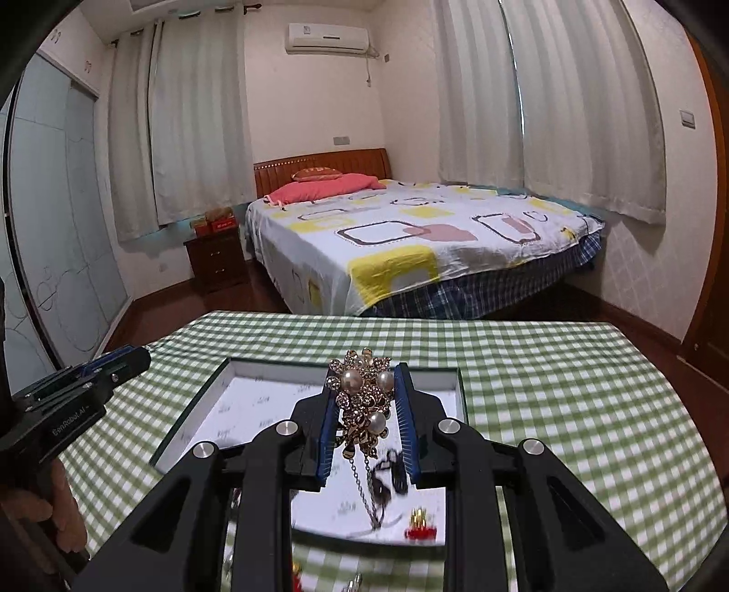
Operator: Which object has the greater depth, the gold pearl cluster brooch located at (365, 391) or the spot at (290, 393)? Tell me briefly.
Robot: I'd go with the spot at (290, 393).
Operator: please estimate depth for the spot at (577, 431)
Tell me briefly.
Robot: Somewhere near 23.3 cm.
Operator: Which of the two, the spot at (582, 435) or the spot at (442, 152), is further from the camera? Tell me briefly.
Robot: It would be the spot at (442, 152).
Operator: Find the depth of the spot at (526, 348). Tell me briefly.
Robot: The camera is 40.6 cm from the spot at (526, 348).
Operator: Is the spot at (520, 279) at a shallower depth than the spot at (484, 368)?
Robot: no
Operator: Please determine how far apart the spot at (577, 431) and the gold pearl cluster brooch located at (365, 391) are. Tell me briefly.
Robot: It comes to 29.5 cm.
